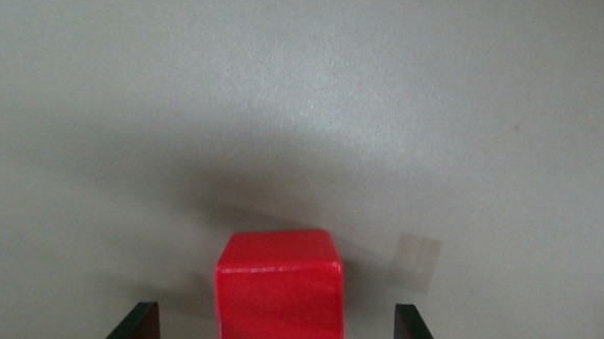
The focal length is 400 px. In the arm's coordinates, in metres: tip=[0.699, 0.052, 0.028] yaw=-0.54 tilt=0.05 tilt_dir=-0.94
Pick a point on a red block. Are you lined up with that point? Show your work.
Red block: pixel (277, 278)
Spot straight below the gripper: (278, 313)
Offset right in the picture ≈ 0.001 m
Offset up in the picture ≈ 0.022 m
Picture right, in the arm's axes = (cos(yaw), sin(yaw)) = (cos(-0.54), sin(-0.54)) = (0.858, -0.514)
Picture up, in the arm's axes = (-sin(yaw), cos(yaw)) = (0.514, 0.858)
Move = offset right * picture right + offset up * picture up = 0.001 * (0.858, -0.514) + 0.022 * (0.514, 0.858) = (0.012, 0.018) m
Goal = tip + move = (0.699, 0.052) + (0.012, 0.018) = (0.711, 0.070) m
Distance to move = sqrt(0.012^2 + 0.018^2) = 0.022 m
Lined up (within 0.02 m)? 0.022 >= 0.02, so no
